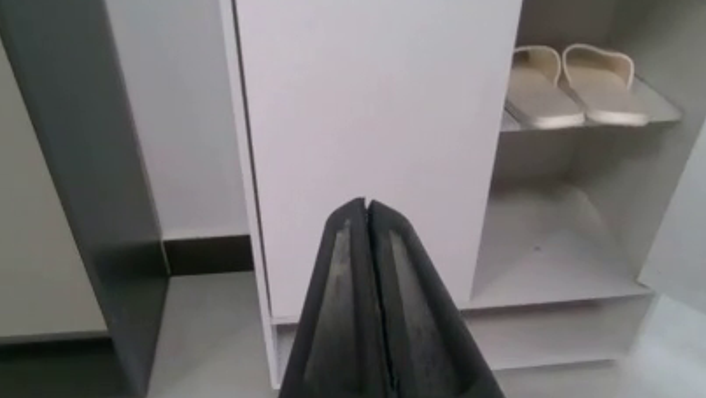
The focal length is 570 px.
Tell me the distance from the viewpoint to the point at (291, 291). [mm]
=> Roughly 776 mm
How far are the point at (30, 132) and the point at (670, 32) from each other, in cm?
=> Roughly 81.2 cm
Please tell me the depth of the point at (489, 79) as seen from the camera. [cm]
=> Roughly 64.4 cm
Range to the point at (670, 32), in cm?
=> Roughly 80.4 cm
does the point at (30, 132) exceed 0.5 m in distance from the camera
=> Yes
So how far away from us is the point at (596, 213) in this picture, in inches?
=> Roughly 39.2 in
